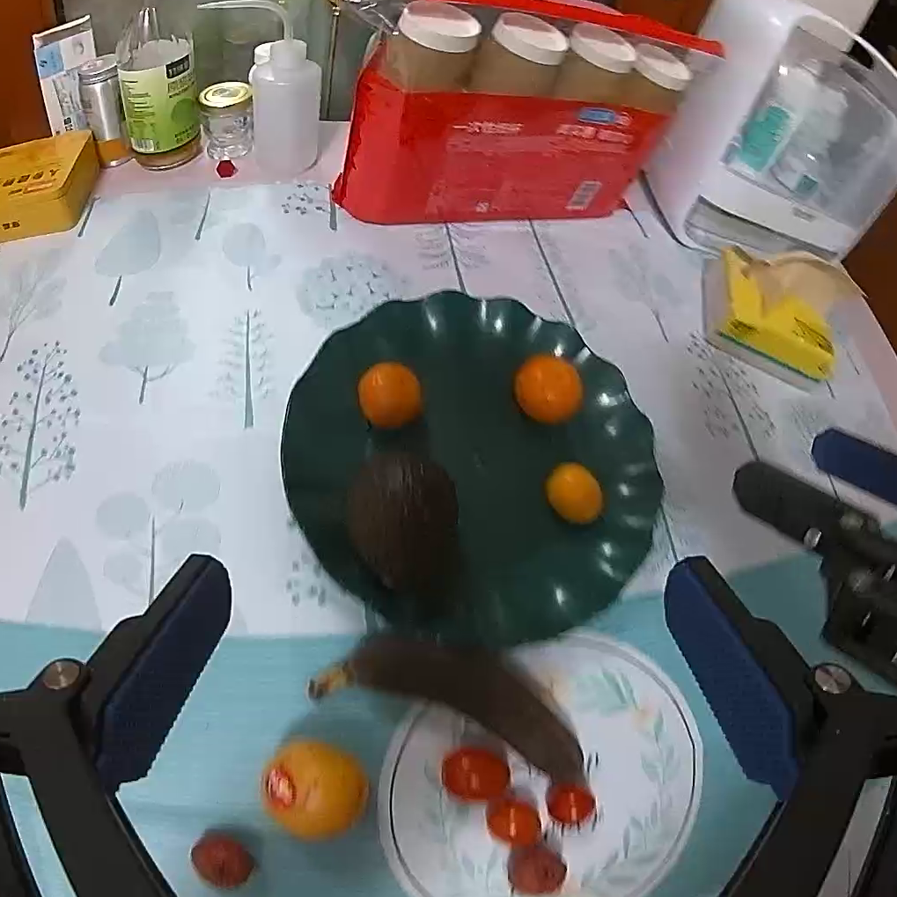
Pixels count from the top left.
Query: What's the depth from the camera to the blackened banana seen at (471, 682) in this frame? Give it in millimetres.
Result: 250 mm
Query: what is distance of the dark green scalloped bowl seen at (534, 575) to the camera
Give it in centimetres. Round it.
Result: 31 cm
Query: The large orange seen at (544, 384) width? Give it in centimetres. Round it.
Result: 5 cm
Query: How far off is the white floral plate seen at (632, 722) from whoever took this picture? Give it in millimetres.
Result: 278 mm
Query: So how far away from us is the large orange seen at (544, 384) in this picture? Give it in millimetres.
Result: 347 mm
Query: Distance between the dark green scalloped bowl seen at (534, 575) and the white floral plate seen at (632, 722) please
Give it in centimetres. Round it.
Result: 12 cm
